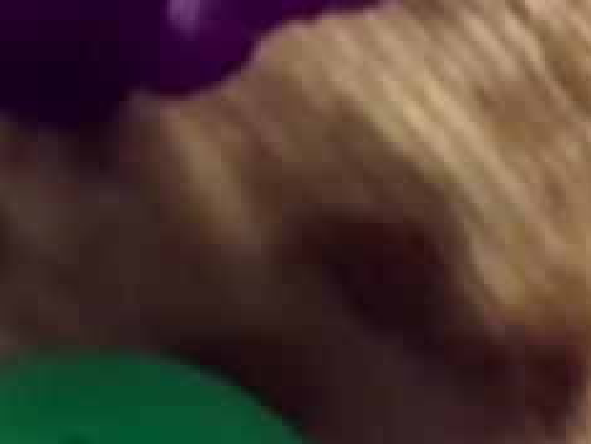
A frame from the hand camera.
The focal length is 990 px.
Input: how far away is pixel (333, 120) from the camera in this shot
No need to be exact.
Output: 15 centimetres, roughly.
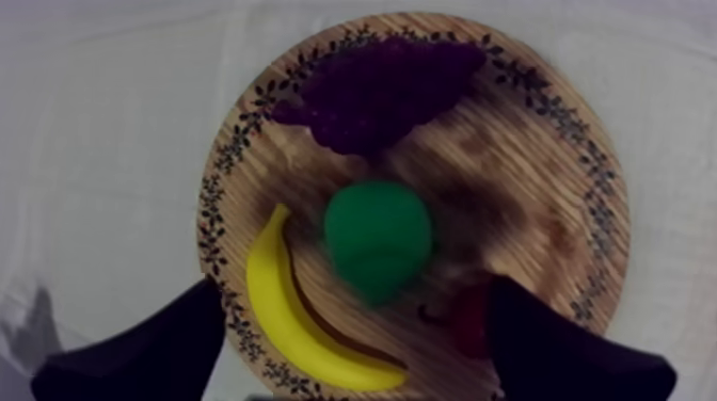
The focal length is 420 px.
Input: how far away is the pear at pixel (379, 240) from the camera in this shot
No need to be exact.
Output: 22 centimetres, roughly.
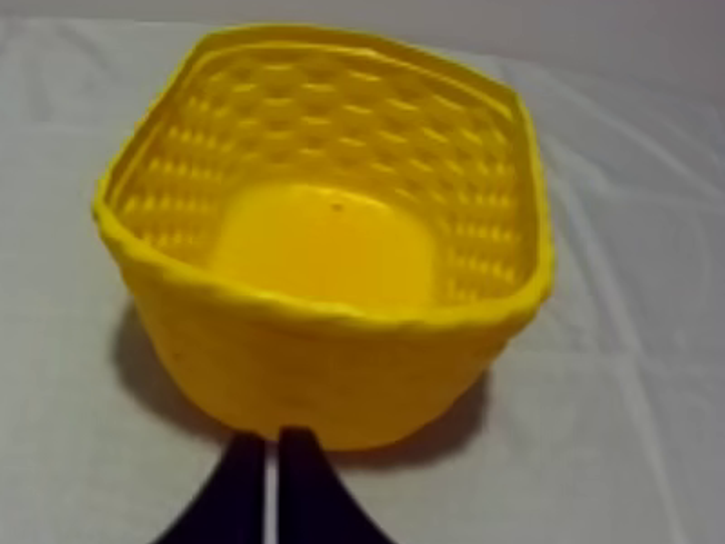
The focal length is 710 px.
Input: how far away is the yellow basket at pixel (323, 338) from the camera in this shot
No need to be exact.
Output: 24 centimetres, roughly.
